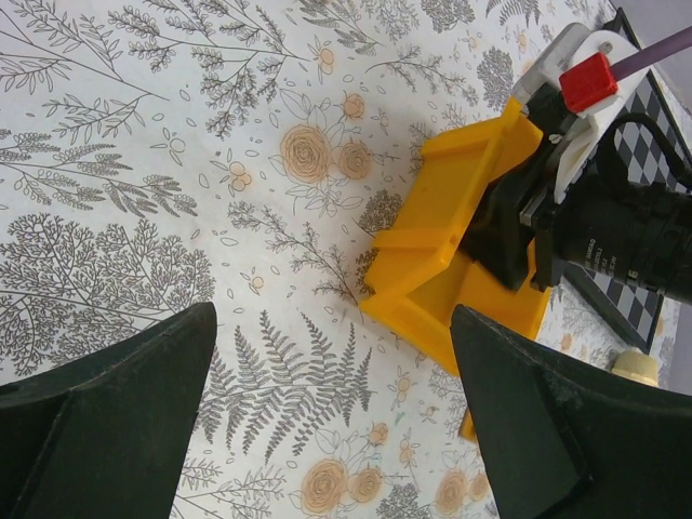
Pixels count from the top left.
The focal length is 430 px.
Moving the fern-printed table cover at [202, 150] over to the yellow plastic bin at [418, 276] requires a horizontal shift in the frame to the right.
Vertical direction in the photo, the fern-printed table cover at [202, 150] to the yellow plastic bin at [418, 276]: down.
